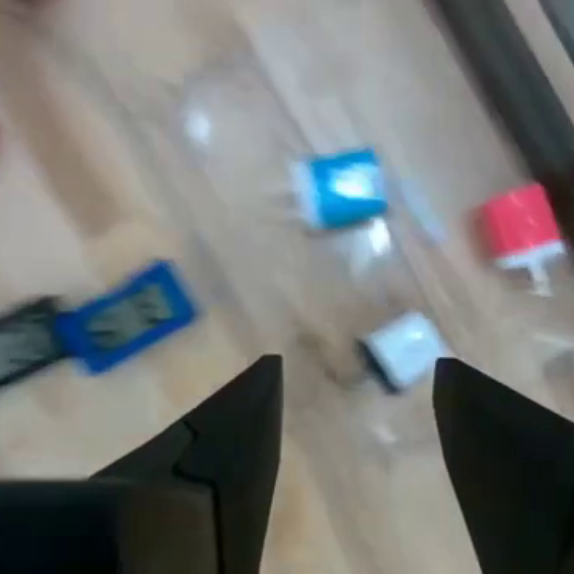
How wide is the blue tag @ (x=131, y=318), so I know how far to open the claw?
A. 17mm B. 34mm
B.
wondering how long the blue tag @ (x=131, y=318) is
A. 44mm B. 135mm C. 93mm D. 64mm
D.
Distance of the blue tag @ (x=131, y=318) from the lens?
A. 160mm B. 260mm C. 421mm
B.
